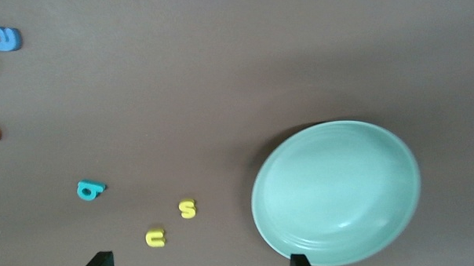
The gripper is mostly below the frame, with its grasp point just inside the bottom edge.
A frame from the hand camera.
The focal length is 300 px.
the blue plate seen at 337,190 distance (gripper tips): 11 in
